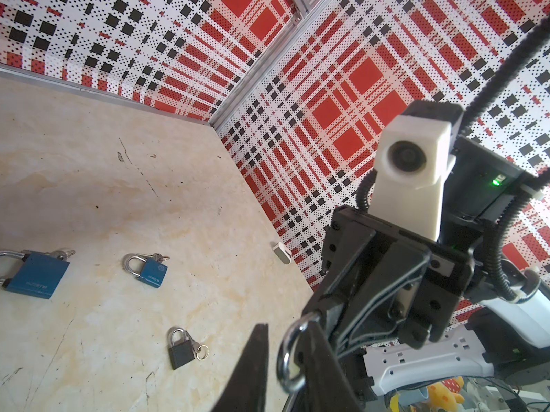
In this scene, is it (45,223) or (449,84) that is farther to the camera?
(449,84)

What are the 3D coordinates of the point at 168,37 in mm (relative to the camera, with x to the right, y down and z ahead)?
(-250, -372, 558)

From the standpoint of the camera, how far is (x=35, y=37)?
0.44 meters

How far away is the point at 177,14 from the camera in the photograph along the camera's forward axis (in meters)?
0.53

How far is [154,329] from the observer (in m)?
0.36

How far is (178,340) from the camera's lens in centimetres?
37.4

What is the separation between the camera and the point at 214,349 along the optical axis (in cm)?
40.7

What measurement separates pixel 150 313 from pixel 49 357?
4.41 inches

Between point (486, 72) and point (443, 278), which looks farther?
point (486, 72)

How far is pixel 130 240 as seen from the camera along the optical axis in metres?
0.41

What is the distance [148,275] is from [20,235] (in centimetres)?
15.5

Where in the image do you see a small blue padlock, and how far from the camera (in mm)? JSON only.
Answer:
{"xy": [151, 271], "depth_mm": 387}

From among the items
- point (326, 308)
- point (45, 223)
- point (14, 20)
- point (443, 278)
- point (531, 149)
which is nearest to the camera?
point (326, 308)

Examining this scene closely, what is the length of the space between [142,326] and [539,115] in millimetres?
892

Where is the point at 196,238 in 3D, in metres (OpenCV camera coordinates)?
(-0.167, 0.066, 0.508)

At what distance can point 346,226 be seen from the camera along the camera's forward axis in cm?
16.9

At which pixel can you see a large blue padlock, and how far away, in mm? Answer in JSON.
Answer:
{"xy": [36, 273], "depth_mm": 288}

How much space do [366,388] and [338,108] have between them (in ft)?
2.13

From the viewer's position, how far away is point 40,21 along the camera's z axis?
0.42 m
